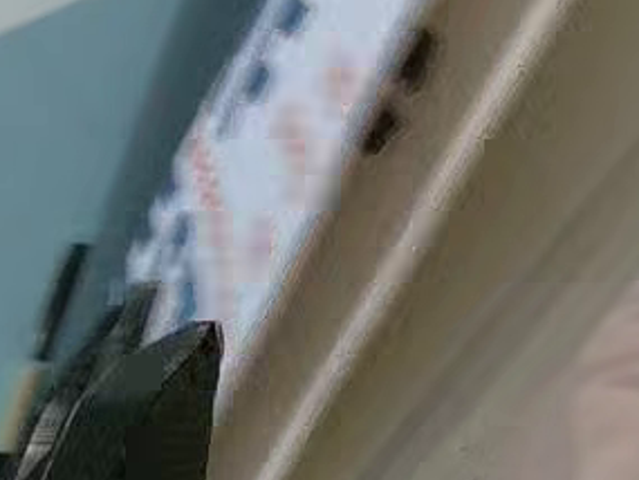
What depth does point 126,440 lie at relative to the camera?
8.1 centimetres

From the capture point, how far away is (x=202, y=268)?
0.573ft

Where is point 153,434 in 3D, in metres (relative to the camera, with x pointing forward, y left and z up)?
(0.086, 0.015, -0.018)

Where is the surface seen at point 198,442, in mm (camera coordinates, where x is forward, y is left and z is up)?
(100, 13, -22)

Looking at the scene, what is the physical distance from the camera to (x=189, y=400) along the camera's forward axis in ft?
0.323

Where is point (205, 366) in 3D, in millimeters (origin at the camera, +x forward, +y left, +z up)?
(106, 13, -15)

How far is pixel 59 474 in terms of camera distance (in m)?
0.078

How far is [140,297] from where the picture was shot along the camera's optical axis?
8.57 inches

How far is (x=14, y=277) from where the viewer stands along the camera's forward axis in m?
0.878

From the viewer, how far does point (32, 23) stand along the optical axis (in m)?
0.922

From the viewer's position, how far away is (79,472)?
7.8cm

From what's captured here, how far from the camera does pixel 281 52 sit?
18.1cm
